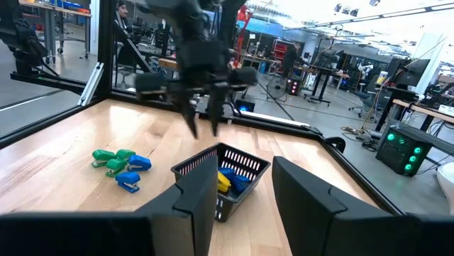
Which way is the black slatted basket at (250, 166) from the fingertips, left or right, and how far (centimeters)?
3.5 cm right

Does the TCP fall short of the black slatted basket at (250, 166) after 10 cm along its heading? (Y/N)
Y

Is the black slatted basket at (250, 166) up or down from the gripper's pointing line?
down

